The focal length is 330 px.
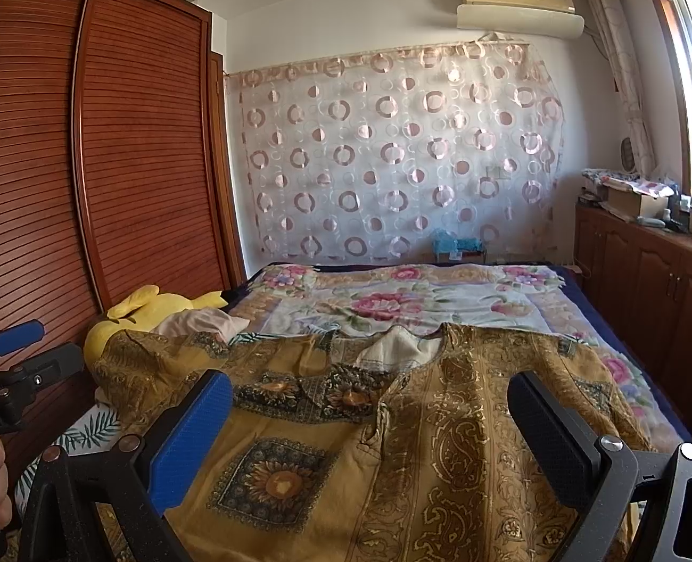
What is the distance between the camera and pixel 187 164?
3.853 ft

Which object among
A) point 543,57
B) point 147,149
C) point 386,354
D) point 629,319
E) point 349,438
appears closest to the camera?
point 349,438

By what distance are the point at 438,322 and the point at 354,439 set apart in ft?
2.63

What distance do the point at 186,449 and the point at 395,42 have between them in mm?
2303

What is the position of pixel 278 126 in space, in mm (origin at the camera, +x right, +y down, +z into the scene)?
(-473, -1044, 2081)

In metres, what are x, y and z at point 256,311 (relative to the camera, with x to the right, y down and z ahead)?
(-0.322, 0.107, 1.179)

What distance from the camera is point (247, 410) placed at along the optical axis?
0.31 metres

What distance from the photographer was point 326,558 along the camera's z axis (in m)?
0.15

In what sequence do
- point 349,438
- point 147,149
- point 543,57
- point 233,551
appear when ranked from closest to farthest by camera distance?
1. point 233,551
2. point 349,438
3. point 147,149
4. point 543,57

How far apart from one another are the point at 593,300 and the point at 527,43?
166.5 centimetres

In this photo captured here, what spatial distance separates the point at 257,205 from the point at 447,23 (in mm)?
1809

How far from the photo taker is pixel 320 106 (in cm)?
197.4

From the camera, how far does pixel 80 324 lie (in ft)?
2.33

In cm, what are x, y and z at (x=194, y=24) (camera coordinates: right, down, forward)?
(-68.3, -110.9, 102.5)

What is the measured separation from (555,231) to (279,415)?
83.64 inches

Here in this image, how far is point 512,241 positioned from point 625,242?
77.7 centimetres

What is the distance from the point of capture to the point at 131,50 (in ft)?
2.49

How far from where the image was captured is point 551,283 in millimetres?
1185

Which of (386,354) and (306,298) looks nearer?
(386,354)

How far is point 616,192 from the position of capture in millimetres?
1283

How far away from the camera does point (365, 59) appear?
5.929 feet

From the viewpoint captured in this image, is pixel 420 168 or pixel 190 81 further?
pixel 420 168

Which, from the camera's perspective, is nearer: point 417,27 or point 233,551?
point 233,551
